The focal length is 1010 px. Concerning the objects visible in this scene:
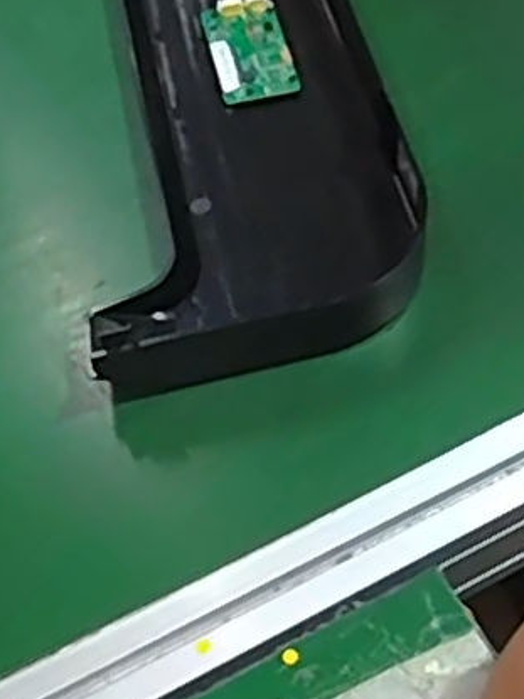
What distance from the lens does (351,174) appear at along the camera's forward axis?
0.58m

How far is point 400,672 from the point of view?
41.7 cm

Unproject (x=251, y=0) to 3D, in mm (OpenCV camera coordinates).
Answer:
(-5, -231, 681)

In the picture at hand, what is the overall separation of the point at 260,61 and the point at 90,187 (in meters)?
0.14

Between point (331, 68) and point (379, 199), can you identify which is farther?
point (331, 68)

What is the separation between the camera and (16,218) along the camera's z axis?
62.4 centimetres

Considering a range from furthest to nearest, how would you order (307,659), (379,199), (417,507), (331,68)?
(331,68) → (379,199) → (417,507) → (307,659)

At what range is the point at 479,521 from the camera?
0.47 meters

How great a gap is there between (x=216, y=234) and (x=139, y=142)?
0.09 meters

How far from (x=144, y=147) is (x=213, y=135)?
4.2 cm

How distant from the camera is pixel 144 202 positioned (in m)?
0.60

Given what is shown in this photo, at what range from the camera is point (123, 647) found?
0.45 metres

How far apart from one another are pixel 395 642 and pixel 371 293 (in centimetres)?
18.7

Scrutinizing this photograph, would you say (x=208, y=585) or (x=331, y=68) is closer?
(x=208, y=585)

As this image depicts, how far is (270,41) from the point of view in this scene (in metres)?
0.66

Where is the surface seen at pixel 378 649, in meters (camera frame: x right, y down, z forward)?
(0.050, 0.130, 0.429)

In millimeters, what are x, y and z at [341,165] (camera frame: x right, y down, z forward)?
(47, -107, 590)

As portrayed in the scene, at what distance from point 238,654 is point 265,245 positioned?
0.765 ft

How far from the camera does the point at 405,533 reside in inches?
18.59

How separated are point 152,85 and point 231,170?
0.09 meters

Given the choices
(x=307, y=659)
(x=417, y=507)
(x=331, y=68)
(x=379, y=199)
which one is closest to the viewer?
(x=307, y=659)

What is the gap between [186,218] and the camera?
0.59 m
